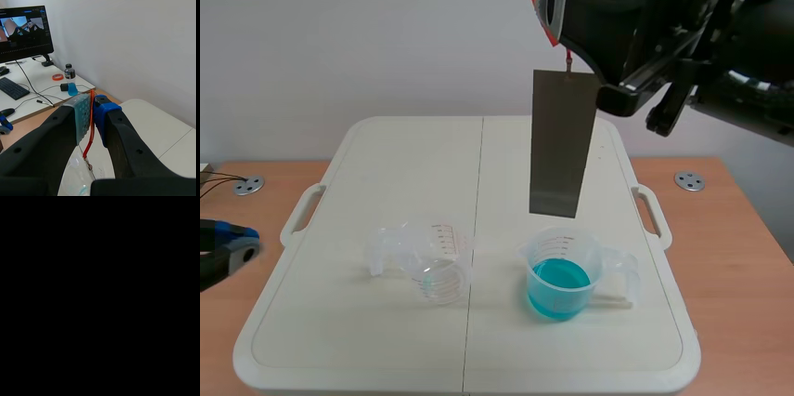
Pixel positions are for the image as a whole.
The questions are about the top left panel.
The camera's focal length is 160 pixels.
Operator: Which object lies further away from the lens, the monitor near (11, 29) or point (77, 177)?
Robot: That's the monitor near (11, 29).
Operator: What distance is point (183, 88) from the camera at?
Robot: Point (183, 88) sits about 26.3 inches away.
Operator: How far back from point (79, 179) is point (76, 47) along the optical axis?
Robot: The gap is 33.6 inches.
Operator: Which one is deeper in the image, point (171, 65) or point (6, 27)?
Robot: I'd go with point (6, 27).
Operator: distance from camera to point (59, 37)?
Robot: Roughly 57.3 inches from the viewpoint.
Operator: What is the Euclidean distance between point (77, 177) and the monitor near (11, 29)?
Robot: It's about 48.6 inches.
